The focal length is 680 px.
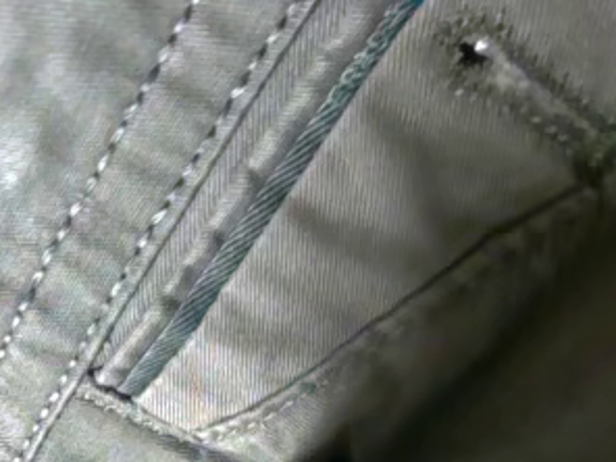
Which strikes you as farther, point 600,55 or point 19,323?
point 19,323

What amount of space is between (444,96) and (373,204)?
0.056 feet

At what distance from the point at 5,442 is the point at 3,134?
5.4 cm

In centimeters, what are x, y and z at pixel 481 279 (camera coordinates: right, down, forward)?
(2.4, 0.7, 9.4)

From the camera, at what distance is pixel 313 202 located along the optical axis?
0.095 meters

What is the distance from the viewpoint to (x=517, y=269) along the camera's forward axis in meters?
0.093

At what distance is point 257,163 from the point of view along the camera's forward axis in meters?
0.097

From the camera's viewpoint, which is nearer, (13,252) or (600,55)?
(600,55)

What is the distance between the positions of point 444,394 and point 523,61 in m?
0.048

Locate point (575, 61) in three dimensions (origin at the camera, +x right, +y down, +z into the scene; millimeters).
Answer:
(34, -22, 88)

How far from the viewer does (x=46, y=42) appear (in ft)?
0.335

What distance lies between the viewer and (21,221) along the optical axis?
4.29 inches

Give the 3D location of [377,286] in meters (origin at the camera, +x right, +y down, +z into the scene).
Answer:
(0.010, 0.008, 0.096)

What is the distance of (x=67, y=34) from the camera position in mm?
101

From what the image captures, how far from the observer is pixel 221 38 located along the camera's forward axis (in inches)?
3.80

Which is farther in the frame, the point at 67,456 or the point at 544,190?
the point at 67,456

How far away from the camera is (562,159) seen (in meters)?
0.090

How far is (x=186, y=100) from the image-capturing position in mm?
99

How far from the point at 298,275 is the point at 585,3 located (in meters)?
0.051

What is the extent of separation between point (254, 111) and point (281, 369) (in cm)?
3.8

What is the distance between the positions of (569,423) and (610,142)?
40 mm
